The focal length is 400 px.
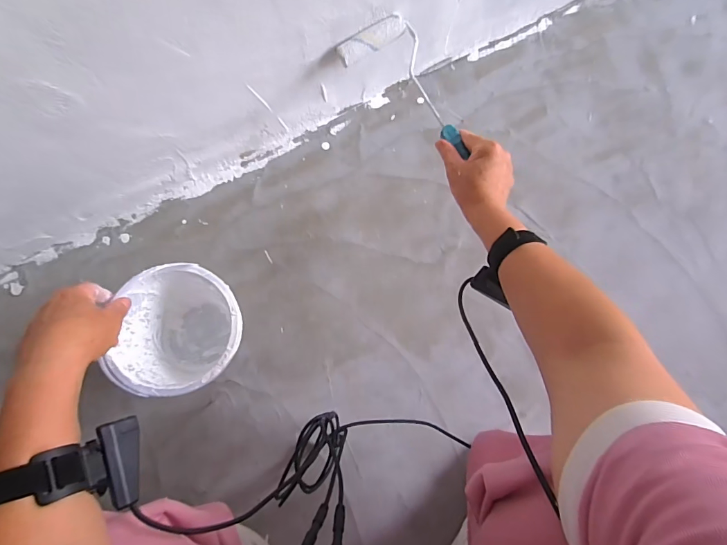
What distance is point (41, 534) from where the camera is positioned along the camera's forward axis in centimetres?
26.8

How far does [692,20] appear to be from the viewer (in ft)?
2.420

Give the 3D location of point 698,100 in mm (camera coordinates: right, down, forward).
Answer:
(605, -311, 723)

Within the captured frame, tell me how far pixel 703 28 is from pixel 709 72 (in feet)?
0.274

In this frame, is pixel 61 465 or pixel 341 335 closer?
pixel 61 465

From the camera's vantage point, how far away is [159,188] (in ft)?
2.214

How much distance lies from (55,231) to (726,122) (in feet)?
3.832

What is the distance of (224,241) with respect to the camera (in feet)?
2.282

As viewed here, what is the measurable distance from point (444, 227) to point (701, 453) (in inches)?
20.35

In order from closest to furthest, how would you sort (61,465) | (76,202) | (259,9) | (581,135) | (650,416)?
(650,416) → (61,465) → (259,9) → (76,202) → (581,135)

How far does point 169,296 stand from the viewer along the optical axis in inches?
26.19

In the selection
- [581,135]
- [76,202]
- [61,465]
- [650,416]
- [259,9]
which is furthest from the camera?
[581,135]

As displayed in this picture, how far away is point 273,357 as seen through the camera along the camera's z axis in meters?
0.669

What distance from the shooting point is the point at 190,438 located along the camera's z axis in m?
0.647

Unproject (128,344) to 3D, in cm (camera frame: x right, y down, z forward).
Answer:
(-33.3, 10.3, 56.8)

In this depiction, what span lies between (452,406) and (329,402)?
0.663ft

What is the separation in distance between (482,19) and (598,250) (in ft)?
1.449

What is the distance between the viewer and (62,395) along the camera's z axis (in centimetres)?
31.2

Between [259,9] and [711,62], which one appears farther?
[711,62]

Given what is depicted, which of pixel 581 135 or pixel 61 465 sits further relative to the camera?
pixel 581 135

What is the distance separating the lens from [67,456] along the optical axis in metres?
0.297

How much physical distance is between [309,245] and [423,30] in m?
0.388

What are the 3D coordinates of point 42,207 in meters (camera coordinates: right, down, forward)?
(-0.477, -0.097, 0.595)
